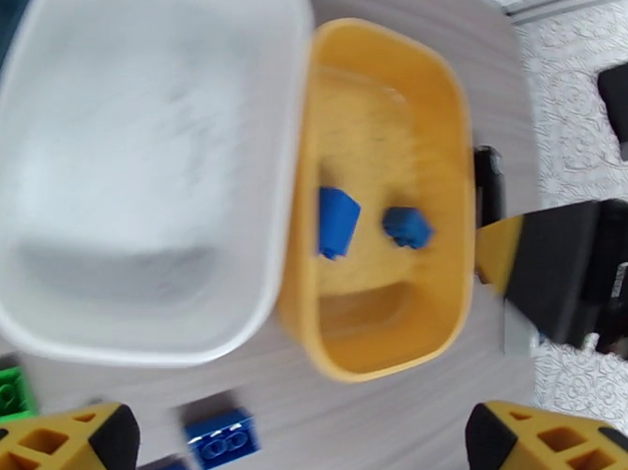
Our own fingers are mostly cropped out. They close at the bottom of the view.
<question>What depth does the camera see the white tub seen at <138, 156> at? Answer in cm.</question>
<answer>22.8 cm</answer>
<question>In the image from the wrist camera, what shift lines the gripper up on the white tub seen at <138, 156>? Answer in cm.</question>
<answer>left by 9.5 cm; up by 3.0 cm</answer>
